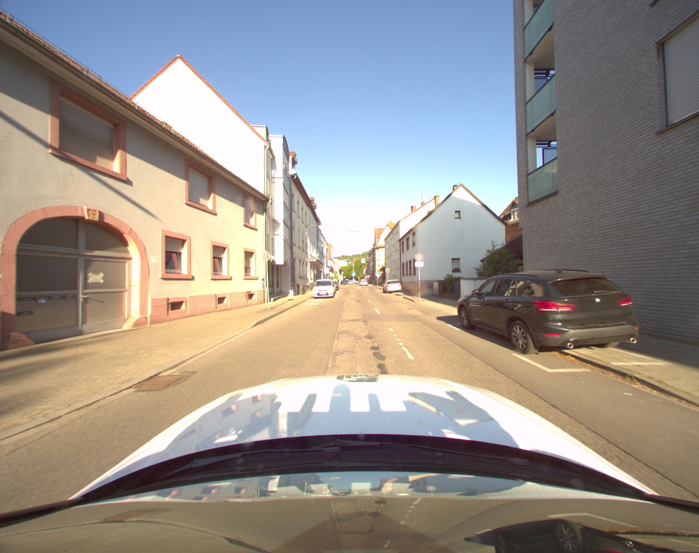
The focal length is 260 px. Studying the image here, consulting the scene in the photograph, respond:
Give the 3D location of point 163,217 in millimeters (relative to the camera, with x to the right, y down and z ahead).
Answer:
(-6962, -2072, 9545)

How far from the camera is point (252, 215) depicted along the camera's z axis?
15.8 meters

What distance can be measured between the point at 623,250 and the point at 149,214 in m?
14.1

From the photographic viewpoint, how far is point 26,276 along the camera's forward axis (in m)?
6.18

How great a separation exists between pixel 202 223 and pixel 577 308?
13.0m

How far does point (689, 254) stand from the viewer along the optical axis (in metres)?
5.28

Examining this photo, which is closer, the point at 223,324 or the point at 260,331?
the point at 260,331

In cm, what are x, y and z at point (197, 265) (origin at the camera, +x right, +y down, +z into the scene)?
(-669, -42, 1115)

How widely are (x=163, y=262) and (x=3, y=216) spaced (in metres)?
4.05

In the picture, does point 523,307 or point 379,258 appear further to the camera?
point 379,258

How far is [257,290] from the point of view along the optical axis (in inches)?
620

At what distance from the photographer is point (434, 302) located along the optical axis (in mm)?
16145

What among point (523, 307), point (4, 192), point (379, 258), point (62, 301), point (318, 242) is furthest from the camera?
point (379, 258)

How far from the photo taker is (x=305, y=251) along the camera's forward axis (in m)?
31.8

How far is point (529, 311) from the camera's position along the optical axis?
16.3 ft

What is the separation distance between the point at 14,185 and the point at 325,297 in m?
17.9

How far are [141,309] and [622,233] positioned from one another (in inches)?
556

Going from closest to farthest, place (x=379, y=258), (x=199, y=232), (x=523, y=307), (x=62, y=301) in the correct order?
1. (x=523, y=307)
2. (x=62, y=301)
3. (x=199, y=232)
4. (x=379, y=258)

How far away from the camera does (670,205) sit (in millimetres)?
5583

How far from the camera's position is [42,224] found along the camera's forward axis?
21.3 ft

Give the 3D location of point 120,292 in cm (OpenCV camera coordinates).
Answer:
(-745, 54, 834)

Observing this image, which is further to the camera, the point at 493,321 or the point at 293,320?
the point at 293,320

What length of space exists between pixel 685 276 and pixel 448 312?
6.99 m
